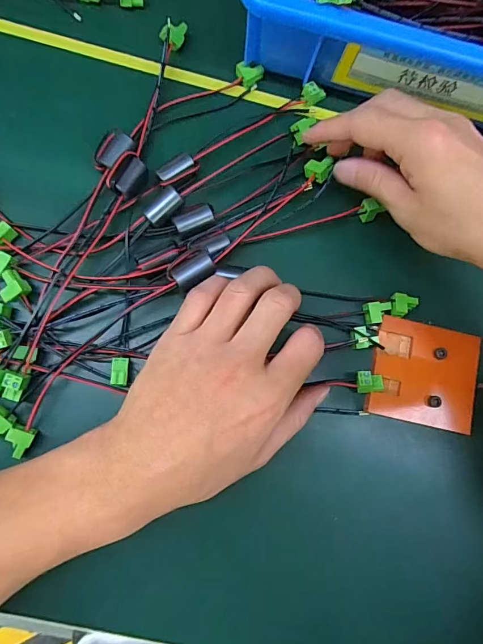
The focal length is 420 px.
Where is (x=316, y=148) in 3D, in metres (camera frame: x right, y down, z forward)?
(0.058, -0.135, 0.323)

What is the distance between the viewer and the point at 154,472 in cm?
22.2

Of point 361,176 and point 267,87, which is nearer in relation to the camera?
point 361,176

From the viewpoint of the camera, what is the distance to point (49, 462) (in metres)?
0.231

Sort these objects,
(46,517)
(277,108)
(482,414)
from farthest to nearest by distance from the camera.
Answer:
(277,108) > (482,414) > (46,517)

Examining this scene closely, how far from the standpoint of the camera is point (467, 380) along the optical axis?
0.297 m

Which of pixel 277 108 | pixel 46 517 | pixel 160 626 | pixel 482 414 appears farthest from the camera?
pixel 277 108

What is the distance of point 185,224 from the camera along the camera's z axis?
29.1 cm

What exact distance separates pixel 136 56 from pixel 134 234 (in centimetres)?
14.7

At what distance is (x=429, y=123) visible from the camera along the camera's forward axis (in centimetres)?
22.8

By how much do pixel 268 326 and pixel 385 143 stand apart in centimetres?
13.0

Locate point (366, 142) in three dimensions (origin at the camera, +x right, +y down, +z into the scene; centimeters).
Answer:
(7.7, -11.2, 25.8)

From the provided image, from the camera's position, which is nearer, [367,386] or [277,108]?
[367,386]

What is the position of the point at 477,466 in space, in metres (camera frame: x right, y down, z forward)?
(0.166, 0.102, 0.293)

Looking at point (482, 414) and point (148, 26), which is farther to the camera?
point (148, 26)

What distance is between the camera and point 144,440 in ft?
0.744

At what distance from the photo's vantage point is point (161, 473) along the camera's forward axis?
222mm

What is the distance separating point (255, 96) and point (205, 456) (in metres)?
0.273

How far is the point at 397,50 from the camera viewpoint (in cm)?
28.2

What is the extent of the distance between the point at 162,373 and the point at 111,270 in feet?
0.332

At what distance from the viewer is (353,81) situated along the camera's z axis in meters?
0.319

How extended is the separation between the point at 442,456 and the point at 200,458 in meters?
0.181

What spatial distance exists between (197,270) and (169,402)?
8.9 cm
